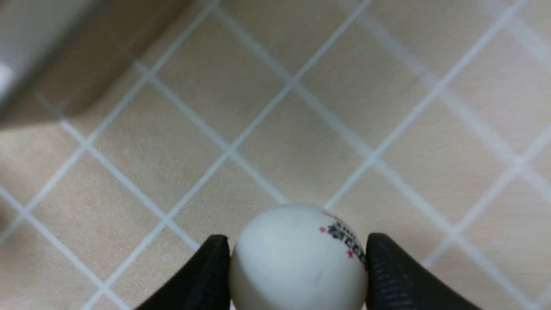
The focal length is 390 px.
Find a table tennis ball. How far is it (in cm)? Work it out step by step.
Position in the image: (297, 266)
Opposite edges: (231, 257), (364, 257)
Size in pixels = 364 - 231 = 133 px
Physical size: about 3.5 cm
Distance = focal length * physical size / size in pixels = 390 * 3.5 / 133 = 10.3 cm
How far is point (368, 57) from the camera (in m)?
0.17
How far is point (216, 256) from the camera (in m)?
0.10
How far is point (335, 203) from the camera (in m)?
0.17
